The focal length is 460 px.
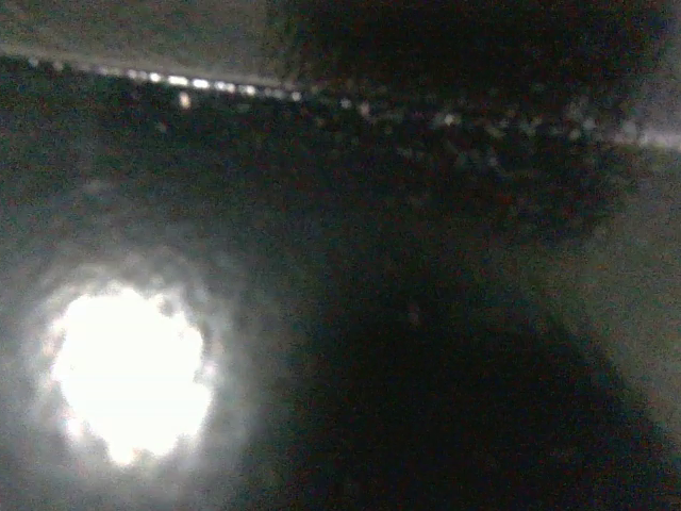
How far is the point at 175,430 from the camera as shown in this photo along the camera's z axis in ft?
0.07

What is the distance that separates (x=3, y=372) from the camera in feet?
0.07

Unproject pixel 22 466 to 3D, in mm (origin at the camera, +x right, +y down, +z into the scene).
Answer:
(-15, 10, 21)

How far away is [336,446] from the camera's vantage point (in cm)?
2.1

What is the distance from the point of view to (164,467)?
21 mm

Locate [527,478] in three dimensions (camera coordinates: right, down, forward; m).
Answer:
(0.008, 0.010, 0.020)

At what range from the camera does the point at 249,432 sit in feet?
0.07

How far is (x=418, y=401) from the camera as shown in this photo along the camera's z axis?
0.02 m

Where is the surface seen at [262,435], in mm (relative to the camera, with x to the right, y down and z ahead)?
(-4, 8, 21)

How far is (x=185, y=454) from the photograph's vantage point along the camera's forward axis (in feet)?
0.07

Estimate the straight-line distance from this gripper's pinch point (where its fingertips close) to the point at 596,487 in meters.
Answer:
0.13

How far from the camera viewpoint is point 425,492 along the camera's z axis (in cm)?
2.0

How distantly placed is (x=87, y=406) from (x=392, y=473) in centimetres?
1.4

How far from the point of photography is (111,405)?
2.1 cm

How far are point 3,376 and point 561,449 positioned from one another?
26mm

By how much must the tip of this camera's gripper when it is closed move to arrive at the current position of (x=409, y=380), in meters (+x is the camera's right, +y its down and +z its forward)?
(0.009, -0.012, -0.127)

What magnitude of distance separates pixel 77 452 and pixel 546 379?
23 millimetres
